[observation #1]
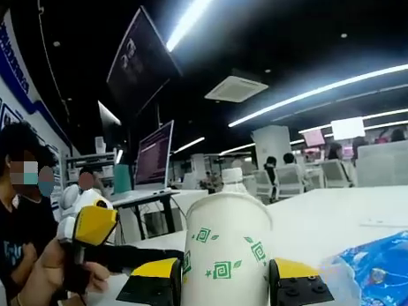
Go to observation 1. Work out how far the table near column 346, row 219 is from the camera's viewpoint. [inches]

Approximately 15.8 inches.

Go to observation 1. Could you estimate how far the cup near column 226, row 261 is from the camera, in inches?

Approximately 3.5 inches.

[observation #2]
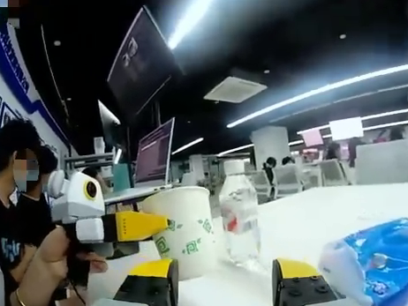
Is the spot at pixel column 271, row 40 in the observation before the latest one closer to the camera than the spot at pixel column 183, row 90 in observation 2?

Yes.

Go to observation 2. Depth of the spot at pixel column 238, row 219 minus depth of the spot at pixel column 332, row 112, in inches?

Approximately -153.0 inches.

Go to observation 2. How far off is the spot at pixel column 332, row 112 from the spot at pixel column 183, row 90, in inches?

Approximately 153.2 inches.

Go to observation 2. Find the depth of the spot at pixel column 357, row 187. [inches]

Approximately 28.9 inches.

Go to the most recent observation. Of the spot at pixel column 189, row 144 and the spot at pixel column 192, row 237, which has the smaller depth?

The spot at pixel column 192, row 237.

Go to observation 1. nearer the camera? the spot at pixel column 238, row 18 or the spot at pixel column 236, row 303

The spot at pixel column 236, row 303.

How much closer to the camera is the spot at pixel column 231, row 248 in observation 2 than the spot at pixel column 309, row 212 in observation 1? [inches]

11.9 inches.

